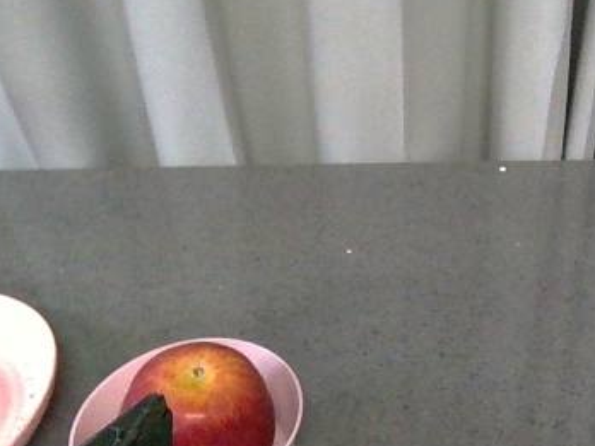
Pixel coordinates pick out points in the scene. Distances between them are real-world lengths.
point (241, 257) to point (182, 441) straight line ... 25.9 cm
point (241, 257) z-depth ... 57.6 cm
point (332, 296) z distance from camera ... 51.5 cm
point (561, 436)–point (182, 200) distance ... 41.9 cm
